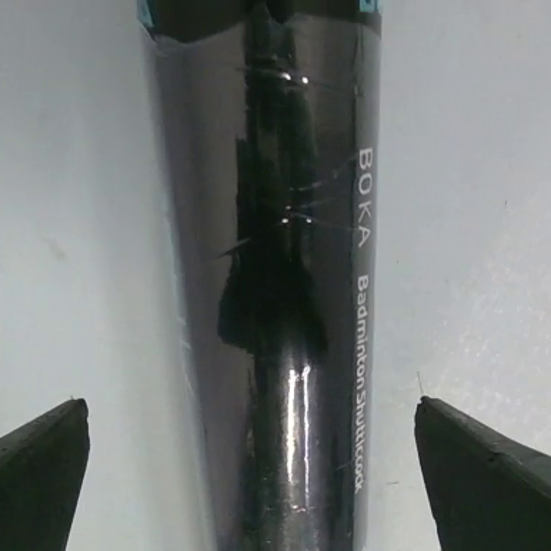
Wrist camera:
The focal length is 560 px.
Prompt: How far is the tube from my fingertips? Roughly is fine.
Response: about 3 inches

